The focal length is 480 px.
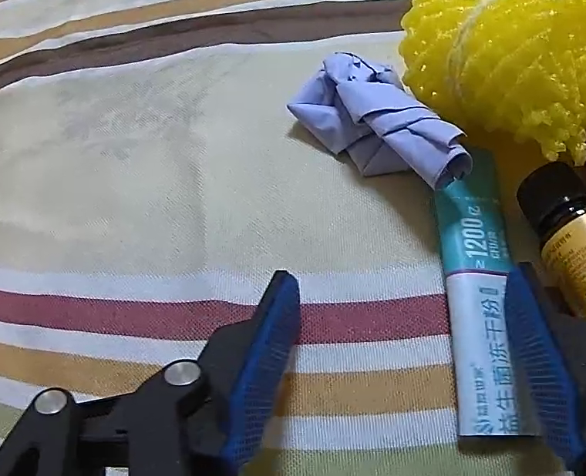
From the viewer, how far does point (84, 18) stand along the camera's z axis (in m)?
0.251

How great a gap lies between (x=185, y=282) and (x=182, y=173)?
0.043m

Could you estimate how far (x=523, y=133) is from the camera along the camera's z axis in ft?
0.358

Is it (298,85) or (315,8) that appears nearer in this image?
(298,85)

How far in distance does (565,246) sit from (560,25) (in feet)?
0.191

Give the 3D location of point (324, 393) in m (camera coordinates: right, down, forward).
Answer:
(0.007, 0.041, 0.118)

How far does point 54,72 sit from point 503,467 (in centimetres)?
26.1

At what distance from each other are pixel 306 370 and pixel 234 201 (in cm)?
6.1

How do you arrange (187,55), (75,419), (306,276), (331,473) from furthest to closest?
1. (187,55)
2. (306,276)
3. (331,473)
4. (75,419)

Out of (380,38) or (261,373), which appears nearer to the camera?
(261,373)

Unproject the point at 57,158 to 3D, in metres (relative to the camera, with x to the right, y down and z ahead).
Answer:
(-0.104, -0.030, 0.186)

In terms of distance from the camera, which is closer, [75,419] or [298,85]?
[75,419]

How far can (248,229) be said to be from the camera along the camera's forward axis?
14.9cm

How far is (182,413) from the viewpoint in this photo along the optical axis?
7.7 centimetres

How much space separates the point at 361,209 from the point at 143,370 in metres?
0.083

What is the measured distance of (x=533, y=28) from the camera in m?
0.098

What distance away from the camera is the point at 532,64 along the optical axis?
0.100 m

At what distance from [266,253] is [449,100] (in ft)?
0.233

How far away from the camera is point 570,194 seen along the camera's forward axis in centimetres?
11.1

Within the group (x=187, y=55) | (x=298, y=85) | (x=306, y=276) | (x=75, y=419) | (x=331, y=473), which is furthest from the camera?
(x=187, y=55)

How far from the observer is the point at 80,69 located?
219 mm

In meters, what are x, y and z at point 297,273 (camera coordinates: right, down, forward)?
(0.001, 0.010, 0.138)

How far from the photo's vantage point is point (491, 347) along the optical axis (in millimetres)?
110
